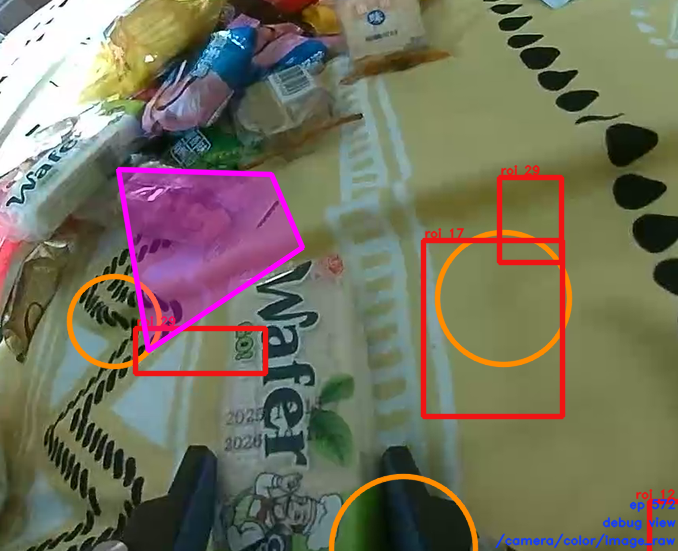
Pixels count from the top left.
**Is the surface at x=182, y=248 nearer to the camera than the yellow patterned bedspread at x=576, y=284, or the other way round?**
That would be the yellow patterned bedspread at x=576, y=284.

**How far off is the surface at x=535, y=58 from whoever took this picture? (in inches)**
It's about 7.3 inches away.

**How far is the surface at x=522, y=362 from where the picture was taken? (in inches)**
The depth is 4.6 inches.

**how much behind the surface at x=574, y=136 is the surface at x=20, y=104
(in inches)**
13.4 inches behind.

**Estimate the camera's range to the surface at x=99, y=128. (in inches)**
Maybe 9.1 inches.

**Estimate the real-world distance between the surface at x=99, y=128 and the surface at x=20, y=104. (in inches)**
Just about 15.8 inches.

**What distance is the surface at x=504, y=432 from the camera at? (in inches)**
4.2 inches.

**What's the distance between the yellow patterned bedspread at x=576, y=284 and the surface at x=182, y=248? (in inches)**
Straight line: 5.9 inches.

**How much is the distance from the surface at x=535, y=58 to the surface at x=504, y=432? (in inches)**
Around 6.3 inches.

